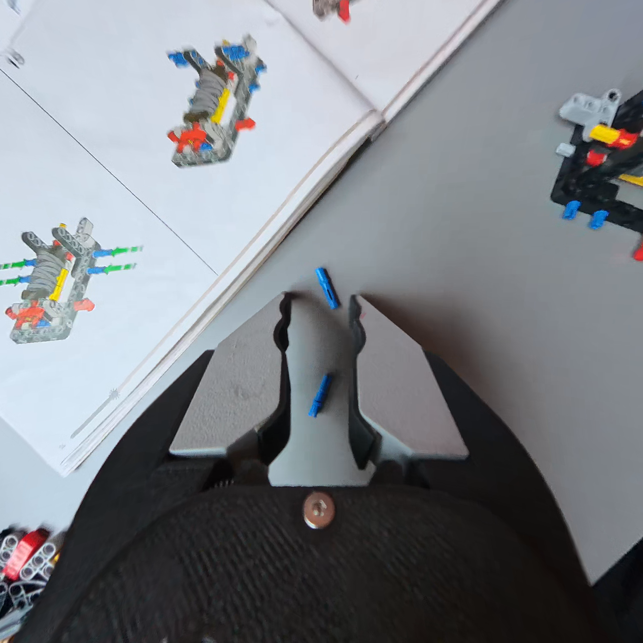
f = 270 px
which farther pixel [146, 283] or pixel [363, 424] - pixel [146, 283]
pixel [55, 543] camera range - 14.6 cm
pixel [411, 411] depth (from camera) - 7.3 cm
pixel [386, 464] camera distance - 6.0 cm
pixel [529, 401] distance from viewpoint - 15.8 cm
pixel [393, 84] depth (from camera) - 15.1 cm
